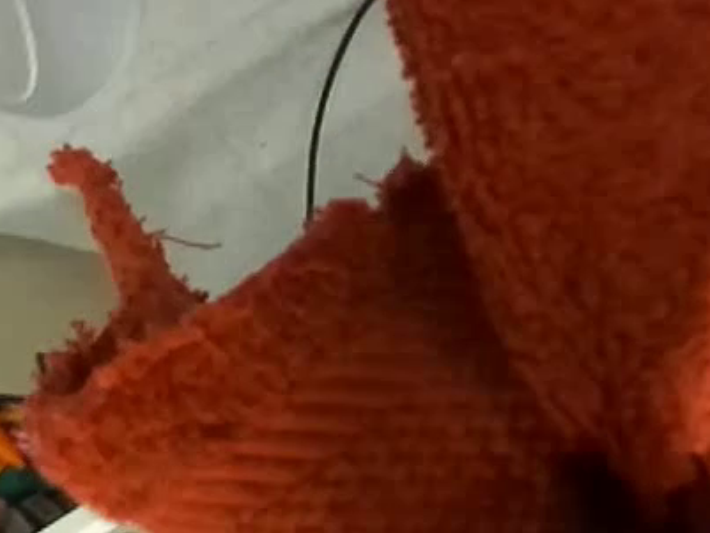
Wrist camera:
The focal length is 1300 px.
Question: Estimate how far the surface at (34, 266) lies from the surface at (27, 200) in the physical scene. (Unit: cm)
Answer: 7.3 cm

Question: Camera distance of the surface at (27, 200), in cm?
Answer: 149.0 cm

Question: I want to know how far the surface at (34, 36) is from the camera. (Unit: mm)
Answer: 422 mm

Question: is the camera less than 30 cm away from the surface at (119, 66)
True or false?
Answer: false

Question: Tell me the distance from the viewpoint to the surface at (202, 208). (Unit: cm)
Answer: 155.2 cm

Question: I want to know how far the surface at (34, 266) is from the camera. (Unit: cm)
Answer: 148.9 cm

